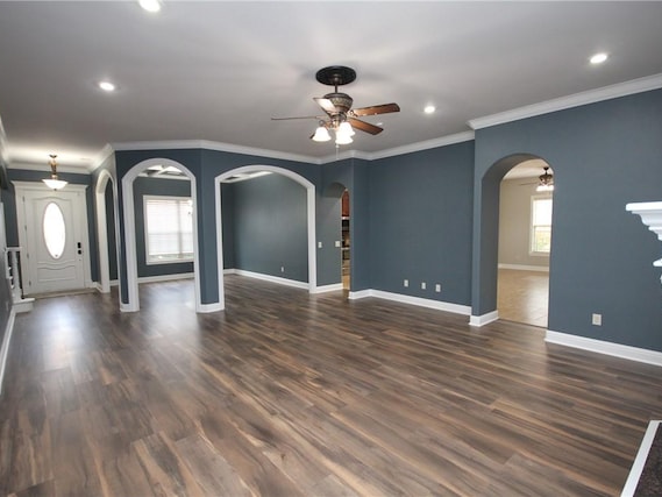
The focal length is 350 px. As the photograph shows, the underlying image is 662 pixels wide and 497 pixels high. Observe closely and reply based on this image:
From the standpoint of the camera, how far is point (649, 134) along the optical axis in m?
3.53

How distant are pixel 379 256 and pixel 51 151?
6.38 m

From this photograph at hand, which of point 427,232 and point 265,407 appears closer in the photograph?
point 265,407

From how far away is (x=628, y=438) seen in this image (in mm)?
2381

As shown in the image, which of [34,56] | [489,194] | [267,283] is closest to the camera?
[34,56]

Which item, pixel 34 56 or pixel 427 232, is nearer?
pixel 34 56

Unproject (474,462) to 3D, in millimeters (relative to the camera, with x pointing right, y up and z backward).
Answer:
(886, -1327, -2166)

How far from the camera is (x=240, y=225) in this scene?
10.3m

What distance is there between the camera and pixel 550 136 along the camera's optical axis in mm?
4146

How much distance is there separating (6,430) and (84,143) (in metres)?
4.71

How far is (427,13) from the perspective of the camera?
7.62ft

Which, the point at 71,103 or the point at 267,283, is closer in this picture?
the point at 71,103

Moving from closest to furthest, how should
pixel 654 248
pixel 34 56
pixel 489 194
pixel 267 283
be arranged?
pixel 34 56
pixel 654 248
pixel 489 194
pixel 267 283

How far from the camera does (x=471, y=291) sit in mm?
5264

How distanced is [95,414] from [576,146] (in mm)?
5404

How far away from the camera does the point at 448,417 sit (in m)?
2.67

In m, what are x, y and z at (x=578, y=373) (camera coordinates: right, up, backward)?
(2.41, -1.21, -3.42)

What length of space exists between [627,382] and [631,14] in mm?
2997

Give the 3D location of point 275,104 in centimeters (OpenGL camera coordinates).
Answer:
(-64, 164, -394)

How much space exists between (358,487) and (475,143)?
4.50 meters

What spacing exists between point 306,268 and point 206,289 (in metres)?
2.66

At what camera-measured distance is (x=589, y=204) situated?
12.8 ft

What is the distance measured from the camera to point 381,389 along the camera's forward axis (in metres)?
3.13
